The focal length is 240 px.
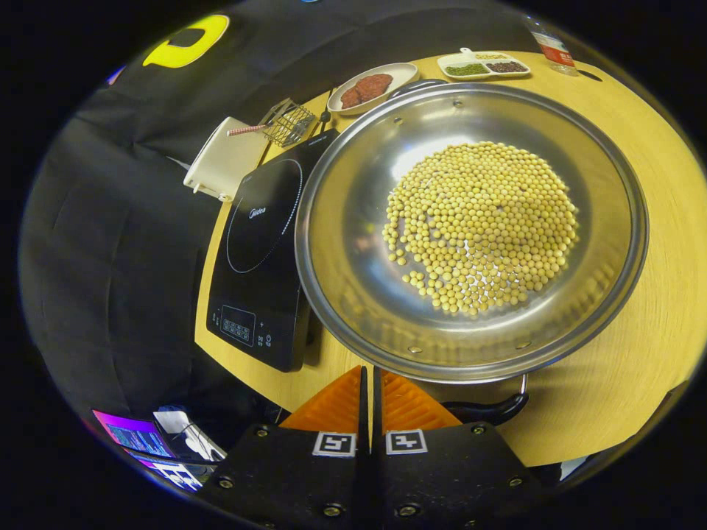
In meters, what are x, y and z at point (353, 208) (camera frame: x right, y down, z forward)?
(-0.001, -0.062, 0.222)

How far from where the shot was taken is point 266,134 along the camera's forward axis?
0.394m

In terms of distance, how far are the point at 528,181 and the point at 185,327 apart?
3.504 feet

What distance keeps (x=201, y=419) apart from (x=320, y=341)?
956 millimetres

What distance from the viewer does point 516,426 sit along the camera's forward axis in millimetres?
112

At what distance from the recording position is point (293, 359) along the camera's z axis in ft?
0.721

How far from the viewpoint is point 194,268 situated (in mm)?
830

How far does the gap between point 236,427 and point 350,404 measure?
3.751ft

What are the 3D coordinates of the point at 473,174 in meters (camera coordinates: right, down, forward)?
(0.106, -0.094, 0.179)

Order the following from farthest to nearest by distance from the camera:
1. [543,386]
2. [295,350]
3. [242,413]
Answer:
[242,413], [295,350], [543,386]

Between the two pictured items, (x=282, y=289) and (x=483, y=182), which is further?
(x=282, y=289)

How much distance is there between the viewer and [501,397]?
0.429 ft

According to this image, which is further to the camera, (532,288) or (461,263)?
(461,263)

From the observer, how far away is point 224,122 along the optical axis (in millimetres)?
422

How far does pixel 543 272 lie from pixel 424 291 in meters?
0.095

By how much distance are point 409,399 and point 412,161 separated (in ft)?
0.756

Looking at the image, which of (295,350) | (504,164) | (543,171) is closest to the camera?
(543,171)

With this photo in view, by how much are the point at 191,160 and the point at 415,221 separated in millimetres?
814

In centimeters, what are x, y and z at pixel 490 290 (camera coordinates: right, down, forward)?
(9.8, 2.0, 14.9)

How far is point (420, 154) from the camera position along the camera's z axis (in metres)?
0.211

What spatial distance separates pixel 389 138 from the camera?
0.674 ft

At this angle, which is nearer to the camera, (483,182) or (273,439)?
(273,439)

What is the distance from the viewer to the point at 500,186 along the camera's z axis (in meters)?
0.161
